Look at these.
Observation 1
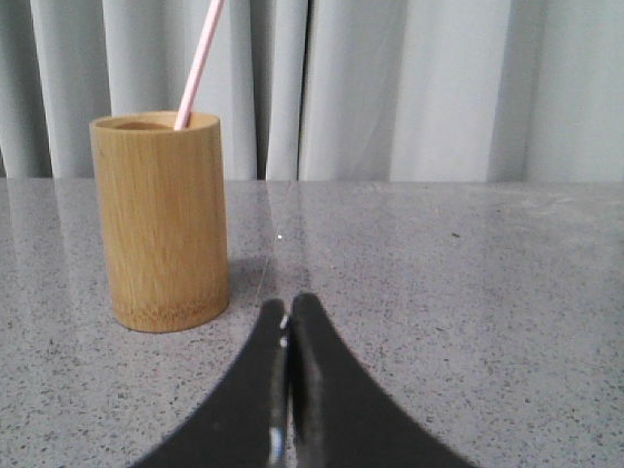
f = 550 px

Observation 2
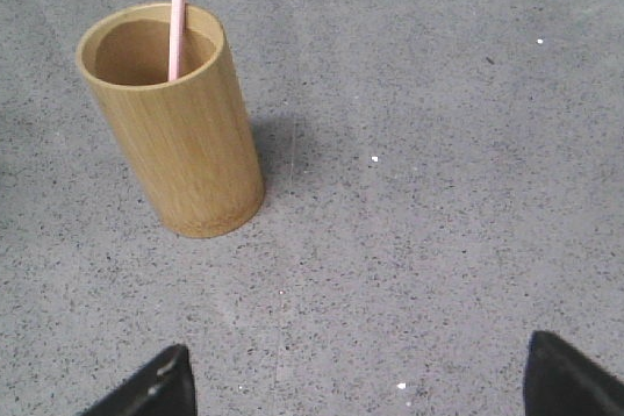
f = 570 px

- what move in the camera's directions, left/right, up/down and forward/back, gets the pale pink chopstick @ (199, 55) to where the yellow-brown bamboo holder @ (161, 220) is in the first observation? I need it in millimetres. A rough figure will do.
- left: 13 mm, down: 113 mm, back: 61 mm
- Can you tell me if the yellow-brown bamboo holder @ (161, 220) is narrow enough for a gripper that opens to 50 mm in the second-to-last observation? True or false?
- false
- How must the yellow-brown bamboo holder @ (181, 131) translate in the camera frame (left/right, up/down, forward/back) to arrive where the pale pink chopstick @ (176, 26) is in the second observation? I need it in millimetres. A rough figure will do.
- left: 7 mm, up: 62 mm, forward: 16 mm
